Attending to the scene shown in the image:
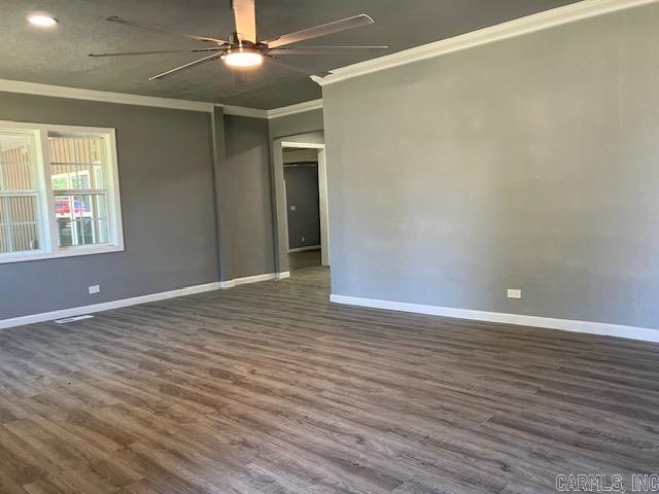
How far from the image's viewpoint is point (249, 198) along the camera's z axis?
8430mm

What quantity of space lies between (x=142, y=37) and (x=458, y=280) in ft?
12.8

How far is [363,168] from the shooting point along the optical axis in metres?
6.09

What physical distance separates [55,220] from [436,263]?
15.4 ft

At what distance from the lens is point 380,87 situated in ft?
19.0

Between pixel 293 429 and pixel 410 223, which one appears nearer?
pixel 293 429

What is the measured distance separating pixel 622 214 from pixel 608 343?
1113 mm

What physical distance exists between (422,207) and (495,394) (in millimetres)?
2720

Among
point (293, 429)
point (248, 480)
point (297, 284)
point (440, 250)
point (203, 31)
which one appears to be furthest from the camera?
point (297, 284)

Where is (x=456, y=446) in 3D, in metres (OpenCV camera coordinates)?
(0.67, 1.06, 2.65)

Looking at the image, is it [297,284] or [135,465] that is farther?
[297,284]

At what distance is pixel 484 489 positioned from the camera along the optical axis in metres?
2.24

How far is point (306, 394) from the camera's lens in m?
3.46

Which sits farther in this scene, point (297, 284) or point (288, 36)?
point (297, 284)

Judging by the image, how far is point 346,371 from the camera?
12.8 feet

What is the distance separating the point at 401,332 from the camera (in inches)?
194

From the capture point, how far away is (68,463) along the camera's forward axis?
2.66 meters

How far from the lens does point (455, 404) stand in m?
3.17

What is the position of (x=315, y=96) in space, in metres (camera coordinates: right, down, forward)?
(-0.21, -2.23, 7.37)

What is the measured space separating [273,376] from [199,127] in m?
5.00

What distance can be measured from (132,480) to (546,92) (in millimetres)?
4499

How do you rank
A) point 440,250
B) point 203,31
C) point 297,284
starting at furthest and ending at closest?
1. point 297,284
2. point 440,250
3. point 203,31

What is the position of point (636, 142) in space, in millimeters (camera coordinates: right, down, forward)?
(2578, -877, 4188)
